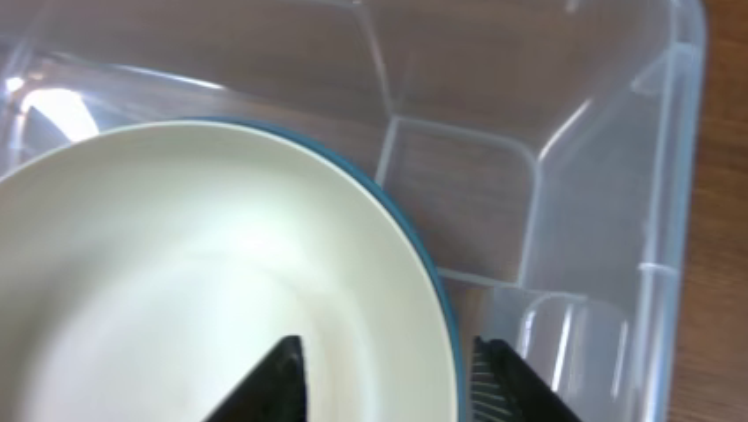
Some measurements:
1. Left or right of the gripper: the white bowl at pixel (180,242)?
left
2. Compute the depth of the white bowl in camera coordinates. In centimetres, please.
24.1 centimeters
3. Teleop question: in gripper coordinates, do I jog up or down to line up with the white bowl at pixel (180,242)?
down
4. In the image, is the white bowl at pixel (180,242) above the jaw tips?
yes
